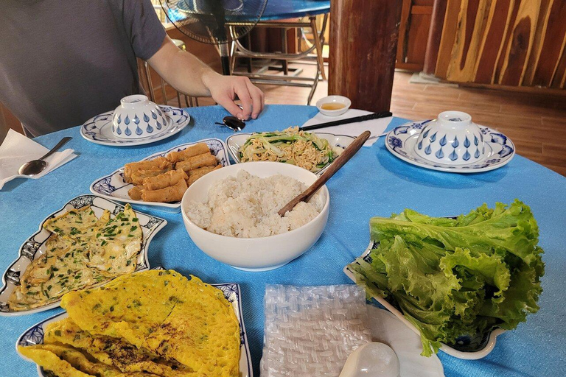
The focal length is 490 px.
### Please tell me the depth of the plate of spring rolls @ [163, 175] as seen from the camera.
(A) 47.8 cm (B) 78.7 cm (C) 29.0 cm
B

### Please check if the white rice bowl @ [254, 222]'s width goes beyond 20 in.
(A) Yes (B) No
B

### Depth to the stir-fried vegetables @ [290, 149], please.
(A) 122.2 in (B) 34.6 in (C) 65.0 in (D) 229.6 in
B

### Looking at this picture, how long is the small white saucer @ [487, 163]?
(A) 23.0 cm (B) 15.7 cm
A

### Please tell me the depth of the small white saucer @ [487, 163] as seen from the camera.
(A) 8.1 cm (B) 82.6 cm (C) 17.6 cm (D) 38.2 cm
B

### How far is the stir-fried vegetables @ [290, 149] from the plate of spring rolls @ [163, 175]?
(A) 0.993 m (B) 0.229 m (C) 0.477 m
B

